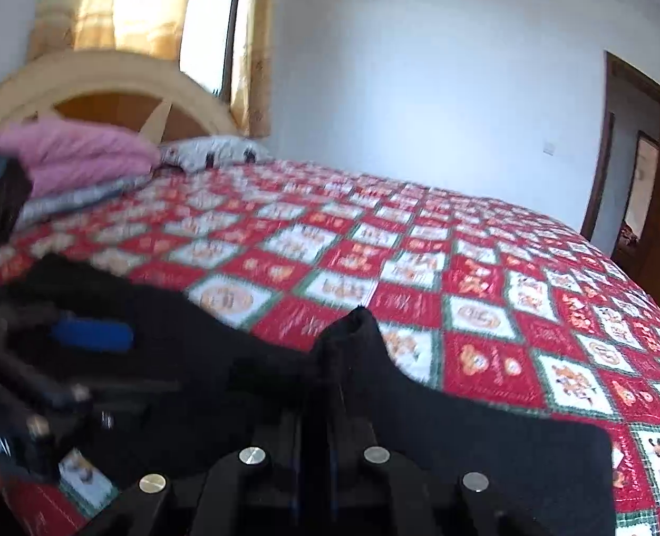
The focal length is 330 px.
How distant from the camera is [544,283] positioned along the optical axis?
1.518 ft

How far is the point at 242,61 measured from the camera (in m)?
1.570

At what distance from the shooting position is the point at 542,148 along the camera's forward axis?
1809 millimetres

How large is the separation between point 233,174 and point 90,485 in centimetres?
102.7

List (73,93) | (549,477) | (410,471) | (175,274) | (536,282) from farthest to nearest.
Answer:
(73,93)
(536,282)
(175,274)
(549,477)
(410,471)

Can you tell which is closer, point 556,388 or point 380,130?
point 556,388

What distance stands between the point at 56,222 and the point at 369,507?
747 millimetres

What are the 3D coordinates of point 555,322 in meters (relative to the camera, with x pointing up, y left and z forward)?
(-0.061, -0.299, 0.348)

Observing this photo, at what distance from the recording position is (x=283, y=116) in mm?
2214

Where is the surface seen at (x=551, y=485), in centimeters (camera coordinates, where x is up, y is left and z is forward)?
(-11.8, -13.3, 12.3)

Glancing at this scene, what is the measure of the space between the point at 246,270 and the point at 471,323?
259 millimetres

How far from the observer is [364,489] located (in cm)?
6.4

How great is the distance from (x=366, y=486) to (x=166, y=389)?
82 mm

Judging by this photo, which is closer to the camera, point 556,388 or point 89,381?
point 89,381

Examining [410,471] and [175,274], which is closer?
[410,471]

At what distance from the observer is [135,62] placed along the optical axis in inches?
36.77

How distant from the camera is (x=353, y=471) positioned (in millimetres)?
69

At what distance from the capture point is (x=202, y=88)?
1348 mm

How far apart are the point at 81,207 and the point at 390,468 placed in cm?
81.9

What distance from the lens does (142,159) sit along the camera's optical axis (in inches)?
30.23

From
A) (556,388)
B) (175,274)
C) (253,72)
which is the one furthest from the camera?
(253,72)

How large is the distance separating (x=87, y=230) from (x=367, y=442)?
0.598 meters

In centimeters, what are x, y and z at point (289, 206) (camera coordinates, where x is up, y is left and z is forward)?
(13.0, 8.3, 67.3)
